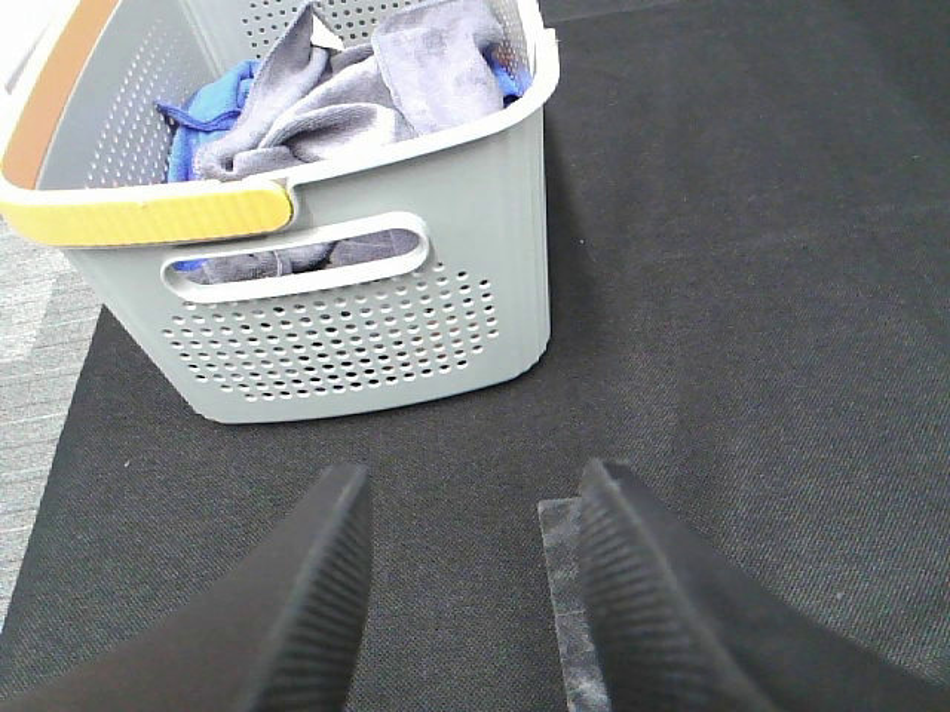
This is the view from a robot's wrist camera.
- pre-approach TCP alignment for the yellow handle near (150, 215): Left 12 centimeters / up 1 centimeter.
- the yellow handle near (150, 215) z-depth: 29 centimeters.
